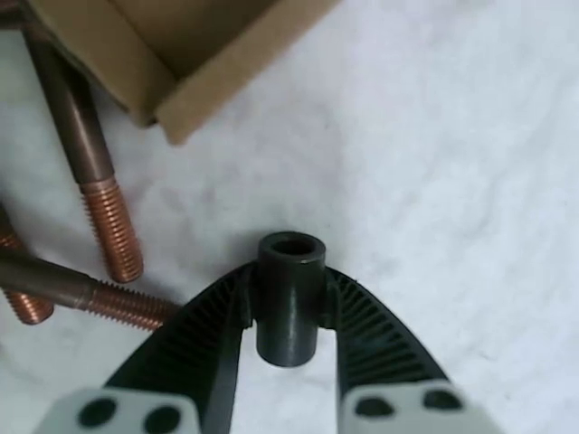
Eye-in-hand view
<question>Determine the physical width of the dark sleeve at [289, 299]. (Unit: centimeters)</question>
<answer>Edge to edge, the dark sleeve at [289, 299] spans 1.8 cm.</answer>
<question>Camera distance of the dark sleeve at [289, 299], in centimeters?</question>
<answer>The distance between the lens and the dark sleeve at [289, 299] is 11.1 cm.</answer>
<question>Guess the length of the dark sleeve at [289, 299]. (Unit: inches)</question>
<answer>The actual length of the dark sleeve at [289, 299] is close to 1.6 in.</answer>
